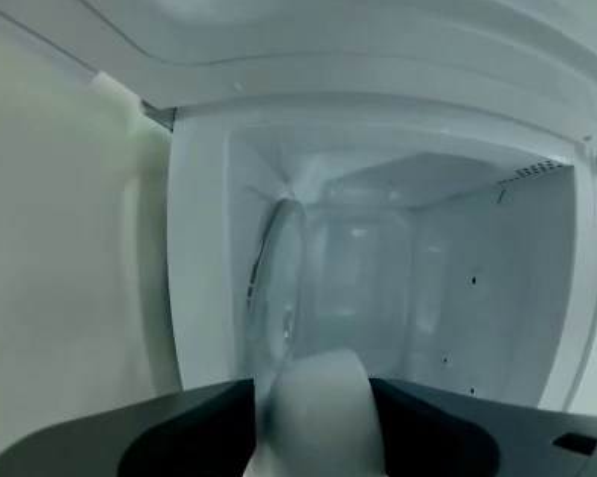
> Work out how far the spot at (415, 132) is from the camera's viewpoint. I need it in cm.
8 centimeters.
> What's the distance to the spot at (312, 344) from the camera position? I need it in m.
0.34 meters.
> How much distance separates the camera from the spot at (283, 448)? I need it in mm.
64 millimeters.
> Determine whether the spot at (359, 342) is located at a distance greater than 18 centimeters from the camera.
Yes.
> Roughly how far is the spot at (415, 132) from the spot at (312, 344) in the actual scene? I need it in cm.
33 centimeters.
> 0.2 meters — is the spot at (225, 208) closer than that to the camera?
Yes.
